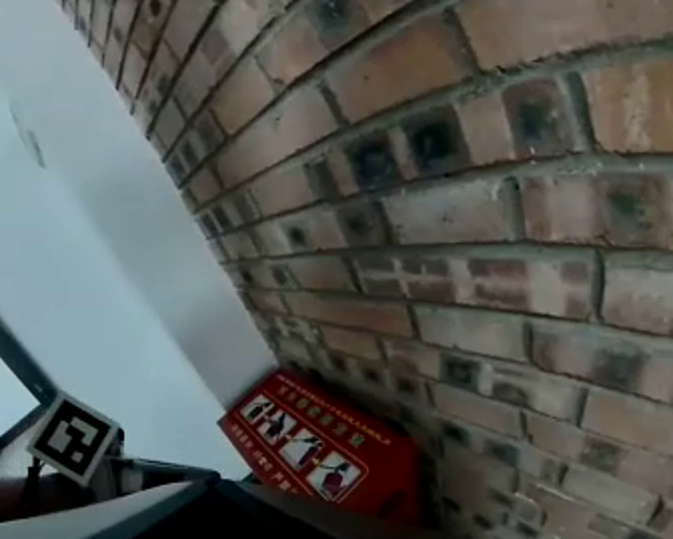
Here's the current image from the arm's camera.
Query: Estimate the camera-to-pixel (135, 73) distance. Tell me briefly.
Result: That's 41.4 centimeters.
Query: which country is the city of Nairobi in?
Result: Nairobi is in Kenya.
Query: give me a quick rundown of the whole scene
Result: It's a tilted, wide-angle view of a corner where a rough masonry wall meets a smooth pale one. A red box with printed pictures and yellow text sits at the bottom near the corner. Part of the gripper, with a square marker tag on it, shows along the lower left edge.
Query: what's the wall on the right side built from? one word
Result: Brick
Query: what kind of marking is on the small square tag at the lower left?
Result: It has a black and white fiducial-style pattern, like an ArUco marker.
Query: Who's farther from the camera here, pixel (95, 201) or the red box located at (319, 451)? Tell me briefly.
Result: It would be pixel (95, 201).
